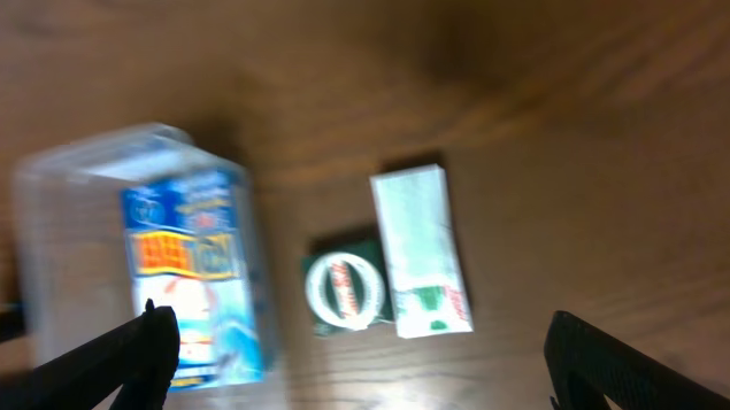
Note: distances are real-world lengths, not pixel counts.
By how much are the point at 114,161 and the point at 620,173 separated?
0.362 metres

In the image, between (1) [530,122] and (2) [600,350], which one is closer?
(2) [600,350]

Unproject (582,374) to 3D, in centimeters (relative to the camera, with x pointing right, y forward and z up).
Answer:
(4.7, 8.0, -3.7)

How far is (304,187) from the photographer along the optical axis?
31.5 cm

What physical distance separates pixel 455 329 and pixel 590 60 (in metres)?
0.221

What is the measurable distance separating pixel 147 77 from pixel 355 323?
0.294 m

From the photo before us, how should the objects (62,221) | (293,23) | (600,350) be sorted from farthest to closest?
(62,221) > (293,23) > (600,350)

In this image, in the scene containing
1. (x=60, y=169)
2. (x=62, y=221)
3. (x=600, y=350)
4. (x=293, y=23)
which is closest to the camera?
(x=600, y=350)

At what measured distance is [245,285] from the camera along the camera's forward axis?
0.915ft

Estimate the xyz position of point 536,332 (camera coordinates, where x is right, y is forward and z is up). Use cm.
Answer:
(12.8, 27.9, -9.5)

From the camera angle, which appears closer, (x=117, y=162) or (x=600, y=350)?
(x=600, y=350)

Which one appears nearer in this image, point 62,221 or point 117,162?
point 117,162

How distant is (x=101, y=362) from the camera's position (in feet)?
0.235

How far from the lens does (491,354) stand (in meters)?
0.285

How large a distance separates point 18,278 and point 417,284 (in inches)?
15.72

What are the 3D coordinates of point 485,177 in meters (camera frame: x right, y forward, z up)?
(0.093, 0.287, 0.021)

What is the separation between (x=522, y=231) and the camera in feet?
0.925

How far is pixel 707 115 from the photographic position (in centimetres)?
26.0

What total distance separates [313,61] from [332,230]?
0.144 meters

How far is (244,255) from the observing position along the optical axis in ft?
0.928

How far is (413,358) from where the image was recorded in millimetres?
296

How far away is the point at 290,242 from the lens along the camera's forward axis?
0.316 metres

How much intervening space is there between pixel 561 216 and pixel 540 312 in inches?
2.90
